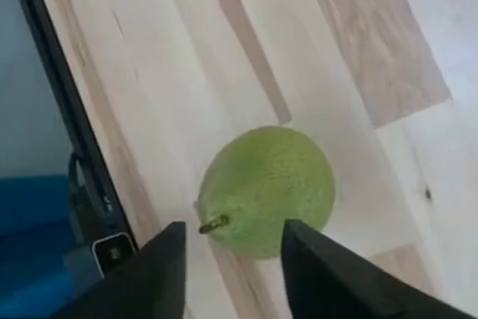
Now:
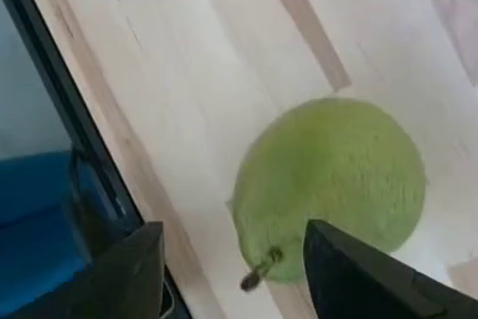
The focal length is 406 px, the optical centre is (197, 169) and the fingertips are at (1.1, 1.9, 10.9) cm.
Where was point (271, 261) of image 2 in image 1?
[219, 222]
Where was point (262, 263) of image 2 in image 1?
[211, 222]
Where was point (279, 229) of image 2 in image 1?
[228, 201]
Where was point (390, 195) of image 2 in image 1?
[306, 193]
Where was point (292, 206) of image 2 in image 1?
[238, 189]
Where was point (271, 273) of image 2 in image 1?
[215, 232]
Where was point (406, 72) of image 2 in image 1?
[330, 114]
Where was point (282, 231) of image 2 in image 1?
[230, 203]
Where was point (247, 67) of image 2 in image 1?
[217, 100]
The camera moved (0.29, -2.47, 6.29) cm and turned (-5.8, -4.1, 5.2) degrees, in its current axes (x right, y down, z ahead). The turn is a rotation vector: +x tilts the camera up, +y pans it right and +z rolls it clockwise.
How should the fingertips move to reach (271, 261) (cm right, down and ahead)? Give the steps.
Match in image 1: (219, 222)
Lens distortion: small
Corrected for the turn = (219, 222) rotated by (5.8, 4.1, -5.2) degrees = (251, 177)
Disparity in y = 177 - 261 = -84 px
Pixels from centre = 177 - 169 = 8 px
Depth = (focal length * move down - pixels from centre * move ahead) / disparity = (406 * (-2.47) - 8 * 6.29) / (-84) = (-1002.82 - 50.32) / (-84) = -1053.14 / (-84) = 12.5 cm
Right of the camera = (x - centre x) * depth / focal length = (271 - 197) * 12.5 / 406 = 2.3 cm
Down from the camera = (y - centre y) * depth / focal length = (261 - 169) * 12.5 / 406 = 2.8 cm
Offset = (right, down, depth) - fingertips = (2.3, 2.8, 12.5) - (1.1, 1.9, 10.9) = (1.2, 0.9, 1.6) cm
Would the fingertips close on that exact spot? maybe
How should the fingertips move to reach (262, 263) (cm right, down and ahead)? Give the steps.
Match in image 1: (211, 222)
Lens distortion: small
Corrected for the turn = (211, 222) rotated by (5.8, 4.1, -5.2) degrees = (243, 178)
Disparity in y = 178 - 263 = -85 px
Pixels from centre = 178 - 169 = 9 px
Depth = (focal length * move down - pixels from centre * move ahead) / disparity = (406 * (-2.47) - 9 * 6.29) / (-85) = (-1002.82 - 56.61) / (-85) = -1059.43 / (-85) = 12.5 cm
Right of the camera = (x - centre x) * depth / focal length = (262 - 197) * 12.5 / 406 = 2.0 cm
Down from the camera = (y - centre y) * depth / focal length = (263 - 169) * 12.5 / 406 = 2.9 cm
Offset = (right, down, depth) - fingertips = (2.0, 2.9, 12.5) - (1.1, 1.9, 10.9) = (0.9, 1.0, 1.6) cm
Would the fingertips close on that exact spot? maybe
